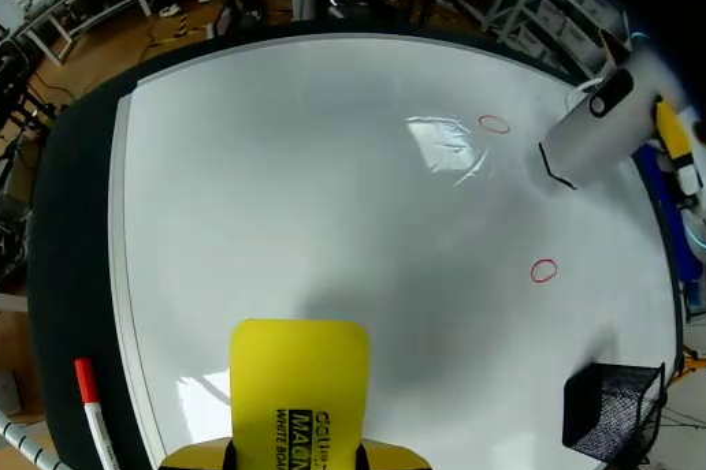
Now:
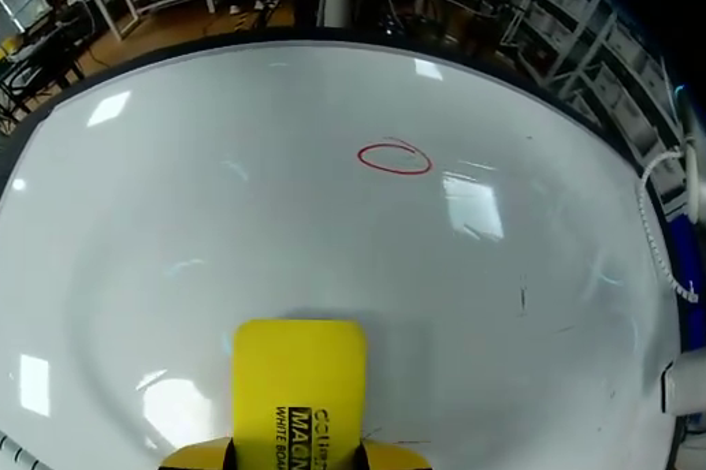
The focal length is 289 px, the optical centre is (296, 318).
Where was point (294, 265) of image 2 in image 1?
[485, 182]
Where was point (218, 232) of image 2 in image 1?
[442, 165]
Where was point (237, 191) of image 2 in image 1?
[437, 142]
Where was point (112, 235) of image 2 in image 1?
[362, 167]
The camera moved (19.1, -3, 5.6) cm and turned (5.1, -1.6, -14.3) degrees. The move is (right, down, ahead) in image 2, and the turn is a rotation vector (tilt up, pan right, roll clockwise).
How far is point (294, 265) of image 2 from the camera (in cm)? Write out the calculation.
Match in image 1: (485, 182)
Lens distortion: too large to triangulate
Depth by eye ≈ 13.6 cm
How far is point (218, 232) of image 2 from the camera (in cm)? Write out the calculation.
Match in image 1: (442, 165)
Lens distortion: too large to triangulate
Depth by eye ≈ 14.0 cm
